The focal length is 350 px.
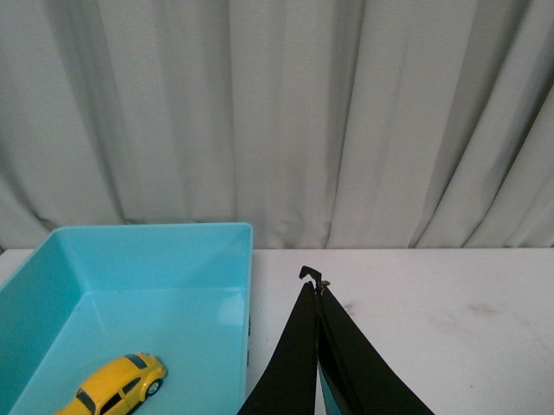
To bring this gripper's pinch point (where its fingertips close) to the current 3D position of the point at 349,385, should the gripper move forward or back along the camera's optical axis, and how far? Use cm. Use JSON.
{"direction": "back", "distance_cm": 3.8}

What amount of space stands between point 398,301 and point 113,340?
36.2 centimetres

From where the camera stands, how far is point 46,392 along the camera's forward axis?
0.35 m

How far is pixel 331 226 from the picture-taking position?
1.687ft

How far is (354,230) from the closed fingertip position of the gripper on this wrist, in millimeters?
432

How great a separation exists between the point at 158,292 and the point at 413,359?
32.9cm

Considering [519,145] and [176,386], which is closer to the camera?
[176,386]

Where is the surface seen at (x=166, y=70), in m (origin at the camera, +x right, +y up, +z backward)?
(-0.119, 0.154, -0.373)

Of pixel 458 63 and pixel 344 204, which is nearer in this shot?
pixel 458 63

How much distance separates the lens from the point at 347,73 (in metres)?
0.39

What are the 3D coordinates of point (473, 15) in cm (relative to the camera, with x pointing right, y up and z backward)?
(19.8, 19.9, -34.5)

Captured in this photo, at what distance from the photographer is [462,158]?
0.44 meters

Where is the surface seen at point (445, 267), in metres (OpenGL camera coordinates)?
(0.256, -0.084, -0.522)

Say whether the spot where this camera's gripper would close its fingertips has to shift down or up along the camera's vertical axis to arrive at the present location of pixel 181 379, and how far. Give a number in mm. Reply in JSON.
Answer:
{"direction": "down", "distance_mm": 154}

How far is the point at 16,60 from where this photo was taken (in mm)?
362

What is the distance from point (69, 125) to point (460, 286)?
552mm

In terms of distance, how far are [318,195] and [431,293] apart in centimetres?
20.8

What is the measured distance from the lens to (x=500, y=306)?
1.505 feet

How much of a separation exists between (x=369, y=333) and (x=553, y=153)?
0.33 meters

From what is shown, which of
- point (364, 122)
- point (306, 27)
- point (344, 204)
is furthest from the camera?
point (344, 204)

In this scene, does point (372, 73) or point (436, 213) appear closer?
point (372, 73)

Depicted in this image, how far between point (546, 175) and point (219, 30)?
17.91 inches

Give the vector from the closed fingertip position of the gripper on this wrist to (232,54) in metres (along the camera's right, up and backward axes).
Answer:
(-0.055, 0.186, -0.256)

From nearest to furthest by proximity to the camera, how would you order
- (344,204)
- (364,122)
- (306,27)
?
(306,27) → (364,122) → (344,204)

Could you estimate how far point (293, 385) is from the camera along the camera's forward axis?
0.06m

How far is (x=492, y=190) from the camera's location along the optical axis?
48.8 cm

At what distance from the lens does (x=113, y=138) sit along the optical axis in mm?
427
